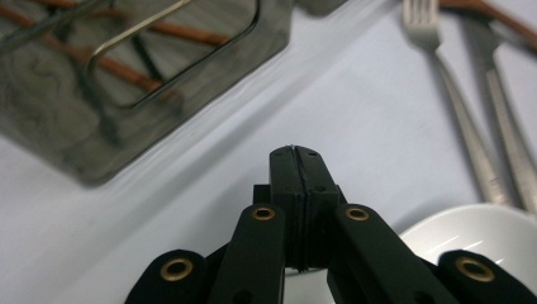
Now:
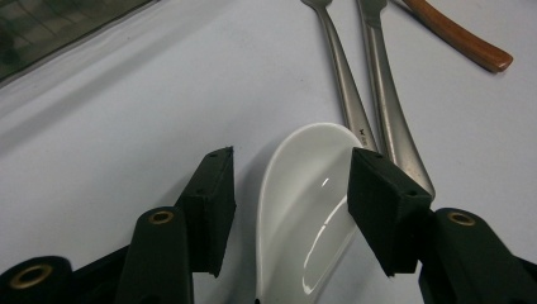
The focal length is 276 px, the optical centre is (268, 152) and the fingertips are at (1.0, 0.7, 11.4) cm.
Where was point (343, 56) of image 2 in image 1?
[460, 99]
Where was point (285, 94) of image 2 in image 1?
[407, 141]
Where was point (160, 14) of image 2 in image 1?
[283, 64]
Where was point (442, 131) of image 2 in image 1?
out of view
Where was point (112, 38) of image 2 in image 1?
[246, 88]
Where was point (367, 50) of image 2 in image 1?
[485, 94]
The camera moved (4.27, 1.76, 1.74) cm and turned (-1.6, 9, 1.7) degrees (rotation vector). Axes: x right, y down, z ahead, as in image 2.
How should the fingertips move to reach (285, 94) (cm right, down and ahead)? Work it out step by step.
Match in image 1: (407, 141)
Lens distortion: small
Corrected for the turn = (407, 141) rotated by (1.6, -9, -1.7) degrees = (356, 131)
Parallax in x = 356 − 285 = 71 px
Pixels from centre = 356 − 268 = 88 px
Depth = (focal length × move right − pixels from centre × move ahead) ÷ parallax = (276 × 4.27 − 88 × 1.74) ÷ 71 = (1178.52 − 153.12) ÷ 71 = 1025.4 ÷ 71 = 14.4 cm
Right of the camera = (x − centre x) × depth ÷ focal length = (285 − 268) × 14.4 ÷ 276 = 0.9 cm
Down from the camera = (y − centre y) × depth ÷ focal length = (94 − 152) × 14.4 ÷ 276 = -3.0 cm
From the fingertips = (right, down, depth) − fingertips = (0.9, -3.0, 14.4) − (1.0, 0.7, 11.4) = (-0.1, -3.7, 3.0) cm
Between the fingers? no
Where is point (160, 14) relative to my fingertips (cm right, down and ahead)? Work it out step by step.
Match in image 1: (283, 64)
Lens distortion: small
Corrected for the turn = (283, 64) rotated by (1.6, -9, -1.7) degrees = (237, 55)
Parallax in x = 237 − 160 = 77 px
Pixels from centre = 237 − 268 = -31 px
Depth = (focal length × move right − pixels from centre × move ahead) ÷ parallax = (276 × 4.27 − (-31) × 1.74) ÷ 77 = (1178.52 − (-53.94)) ÷ 77 = 1232.46 ÷ 77 = 16.0 cm
Right of the camera = (x − centre x) × depth ÷ focal length = (160 − 268) × 16.0 ÷ 276 = -6.3 cm
Down from the camera = (y − centre y) × depth ÷ focal length = (14 − 152) × 16.0 ÷ 276 = -8.0 cm
From the fingertips = (right, down, depth) − fingertips = (-6.3, -8.0, 16.0) − (1.0, 0.7, 11.4) = (-7.3, -8.7, 4.6) cm
Between the fingers? no
